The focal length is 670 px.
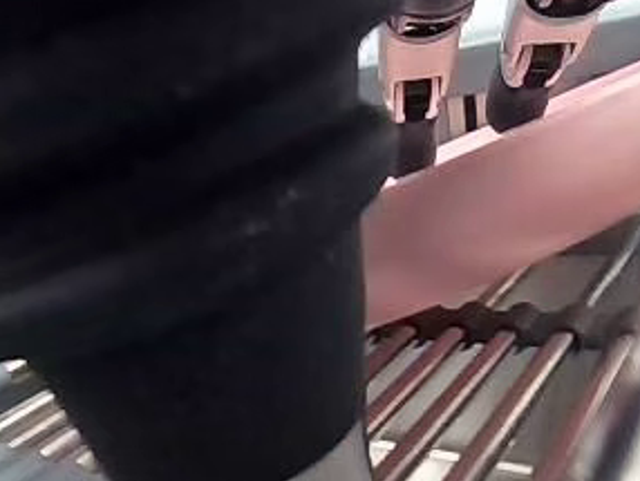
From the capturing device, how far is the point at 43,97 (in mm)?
42

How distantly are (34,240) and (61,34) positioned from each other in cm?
1.3

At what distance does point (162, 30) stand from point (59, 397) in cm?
3.1

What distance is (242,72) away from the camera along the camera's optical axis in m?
0.05

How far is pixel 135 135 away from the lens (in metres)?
0.04

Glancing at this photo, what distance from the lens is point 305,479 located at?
0.06 metres

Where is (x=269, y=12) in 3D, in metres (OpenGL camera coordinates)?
(-0.003, 0.014, -0.047)

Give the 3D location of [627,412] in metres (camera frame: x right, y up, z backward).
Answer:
(0.041, -0.023, -0.089)

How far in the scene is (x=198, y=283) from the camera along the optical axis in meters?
0.05

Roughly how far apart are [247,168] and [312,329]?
0.045 feet

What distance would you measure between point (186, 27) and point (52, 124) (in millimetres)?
10

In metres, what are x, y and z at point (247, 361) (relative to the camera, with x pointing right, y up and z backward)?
(-0.006, -0.009, -0.051)

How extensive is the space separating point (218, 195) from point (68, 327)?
0.01m

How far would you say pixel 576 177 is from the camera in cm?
17.3

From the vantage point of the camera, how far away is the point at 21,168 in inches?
1.72

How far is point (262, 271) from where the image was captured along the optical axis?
48mm

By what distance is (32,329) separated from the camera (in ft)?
0.16
